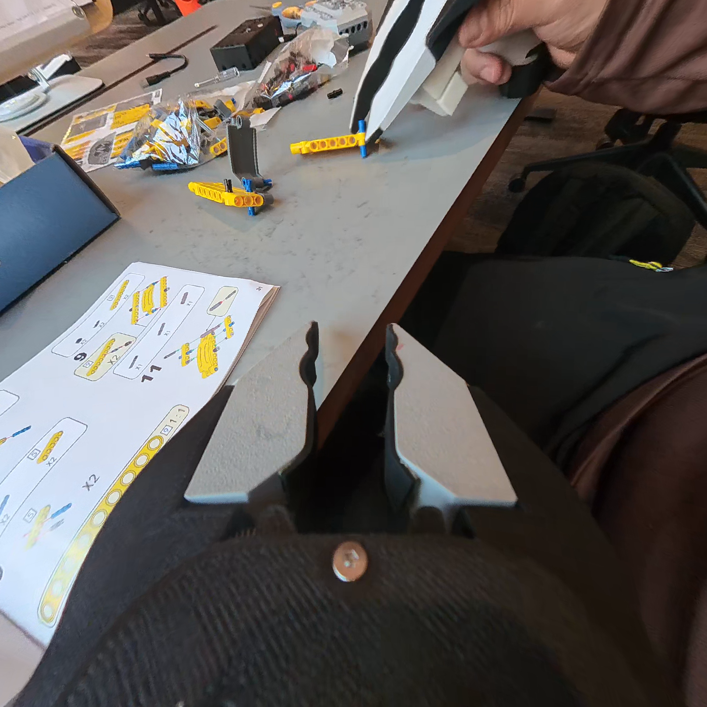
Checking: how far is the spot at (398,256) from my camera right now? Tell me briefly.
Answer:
The spot at (398,256) has a depth from the camera of 7.3 inches.
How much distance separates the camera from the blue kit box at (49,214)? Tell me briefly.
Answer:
Looking through the camera, the blue kit box at (49,214) is about 8.6 inches away.
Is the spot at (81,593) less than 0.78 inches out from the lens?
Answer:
no
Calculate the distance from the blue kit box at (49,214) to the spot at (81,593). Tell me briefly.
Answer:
Straight-line distance, the blue kit box at (49,214) to the spot at (81,593): 11.3 inches.
